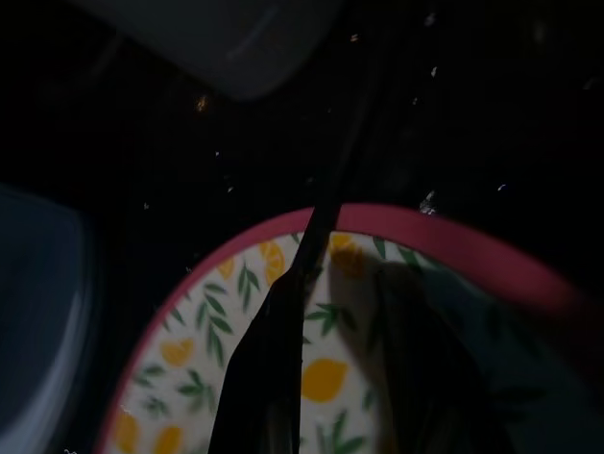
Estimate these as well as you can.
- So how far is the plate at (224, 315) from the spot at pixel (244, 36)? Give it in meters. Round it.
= 0.13
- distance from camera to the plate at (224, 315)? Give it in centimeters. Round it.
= 16
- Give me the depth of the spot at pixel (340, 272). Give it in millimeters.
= 127
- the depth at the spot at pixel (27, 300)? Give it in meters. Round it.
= 0.27
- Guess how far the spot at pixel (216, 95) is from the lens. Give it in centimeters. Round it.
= 26
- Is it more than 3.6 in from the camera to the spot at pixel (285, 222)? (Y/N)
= Y
